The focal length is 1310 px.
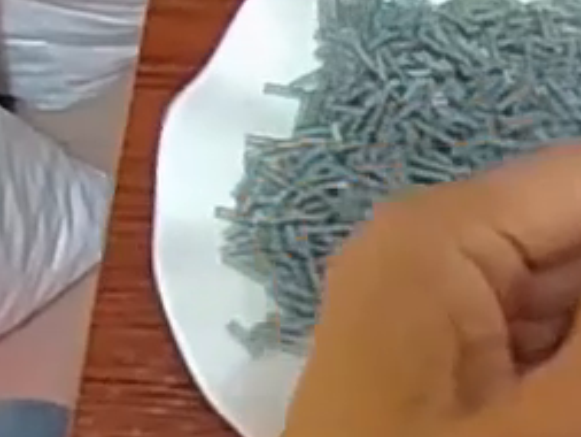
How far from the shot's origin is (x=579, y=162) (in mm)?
244

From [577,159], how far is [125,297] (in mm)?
160

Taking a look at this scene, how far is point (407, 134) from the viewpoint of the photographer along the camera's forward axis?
1.181 ft

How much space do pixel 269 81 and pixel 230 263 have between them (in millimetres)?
58

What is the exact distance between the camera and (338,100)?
36.7cm

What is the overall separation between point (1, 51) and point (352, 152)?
0.638m

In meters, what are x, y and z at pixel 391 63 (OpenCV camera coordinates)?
(0.029, -0.044, 0.369)

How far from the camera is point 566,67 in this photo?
365 millimetres

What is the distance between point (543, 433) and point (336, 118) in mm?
166

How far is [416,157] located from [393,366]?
0.453 ft

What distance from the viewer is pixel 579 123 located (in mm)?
359

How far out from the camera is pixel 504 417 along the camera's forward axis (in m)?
0.216

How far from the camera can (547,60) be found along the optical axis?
1.202 ft

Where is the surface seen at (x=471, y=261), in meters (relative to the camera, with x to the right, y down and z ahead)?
(0.032, 0.008, 0.233)

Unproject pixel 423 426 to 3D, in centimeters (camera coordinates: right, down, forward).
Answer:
(2.2, 3.5, 21.9)

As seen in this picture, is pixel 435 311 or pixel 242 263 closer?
pixel 435 311

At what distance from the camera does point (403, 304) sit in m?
0.230

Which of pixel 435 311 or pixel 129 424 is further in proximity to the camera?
pixel 129 424

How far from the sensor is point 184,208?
13.80 inches

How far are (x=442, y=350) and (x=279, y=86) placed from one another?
0.538 ft
